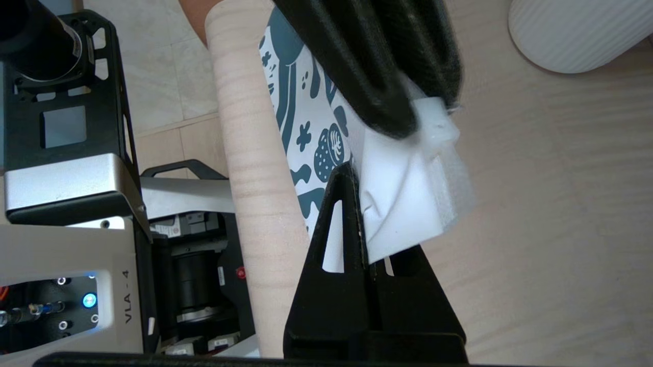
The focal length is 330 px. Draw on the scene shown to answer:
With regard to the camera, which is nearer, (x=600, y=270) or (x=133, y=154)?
(x=600, y=270)

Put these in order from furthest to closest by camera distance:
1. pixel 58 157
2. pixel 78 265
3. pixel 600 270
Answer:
pixel 58 157 > pixel 78 265 > pixel 600 270

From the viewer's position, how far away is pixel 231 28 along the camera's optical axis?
0.279 m

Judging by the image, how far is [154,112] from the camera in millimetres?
1204

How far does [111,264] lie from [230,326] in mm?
560

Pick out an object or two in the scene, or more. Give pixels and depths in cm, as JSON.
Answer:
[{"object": "white ribbed mug", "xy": [577, 30], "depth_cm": 21.0}]

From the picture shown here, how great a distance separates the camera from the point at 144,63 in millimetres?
1267

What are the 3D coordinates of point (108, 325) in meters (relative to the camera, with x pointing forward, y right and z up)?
(0.350, -0.240, -0.158)

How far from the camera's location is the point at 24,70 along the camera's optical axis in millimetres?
420

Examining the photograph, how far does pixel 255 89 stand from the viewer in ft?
0.870

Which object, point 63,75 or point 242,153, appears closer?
point 242,153

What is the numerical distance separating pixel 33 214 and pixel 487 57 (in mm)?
554

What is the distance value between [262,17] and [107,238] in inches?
12.01

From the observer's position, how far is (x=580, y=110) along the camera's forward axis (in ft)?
0.798

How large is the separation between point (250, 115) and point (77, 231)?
23.1 centimetres

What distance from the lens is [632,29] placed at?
20.0 cm

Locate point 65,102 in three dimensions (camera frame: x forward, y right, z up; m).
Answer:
(0.458, -0.374, 0.113)

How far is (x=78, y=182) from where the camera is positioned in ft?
1.372
